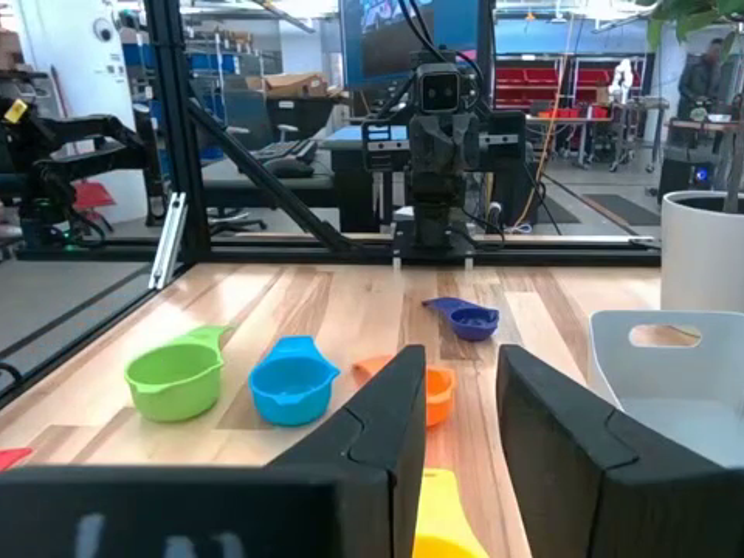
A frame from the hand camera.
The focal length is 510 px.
Using the usual image convention with the origin at the top-left corner, which has a smaller row index: the green cup at column 172, row 374 or the small yellow plastic measuring cup at column 445, row 537? the green cup
To line the green cup at column 172, row 374 up horizontally with the small yellow plastic measuring cup at column 445, row 537 in the image, which way should it slide, left or right? right
Taking x as the pixel column, increasing rightward, which object would argmax over x return: the green cup at column 172, row 374 or the small yellow plastic measuring cup at column 445, row 537? the small yellow plastic measuring cup
